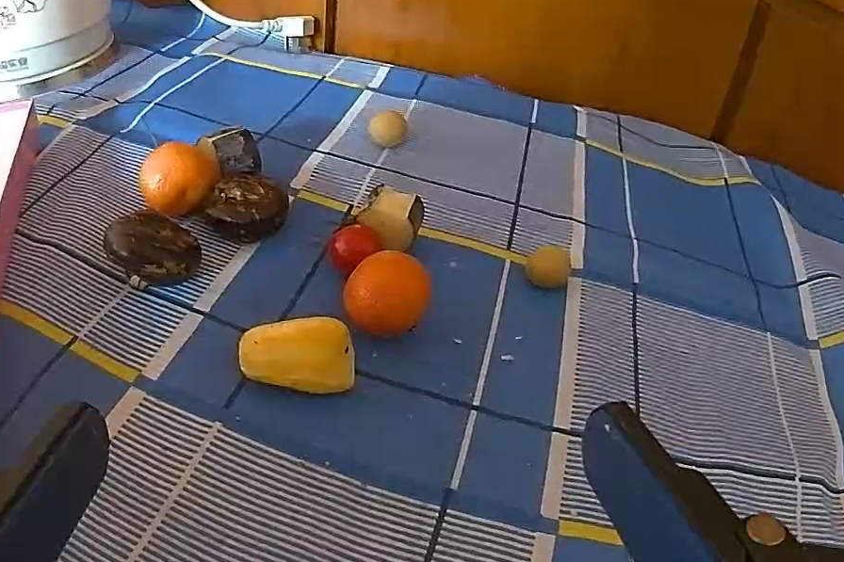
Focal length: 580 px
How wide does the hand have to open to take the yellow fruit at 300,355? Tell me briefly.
Roughly 3 centimetres.
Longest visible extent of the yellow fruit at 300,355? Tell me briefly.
Around 5 centimetres, longest side.
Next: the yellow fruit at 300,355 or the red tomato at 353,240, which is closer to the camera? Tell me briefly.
The closer one is the yellow fruit.
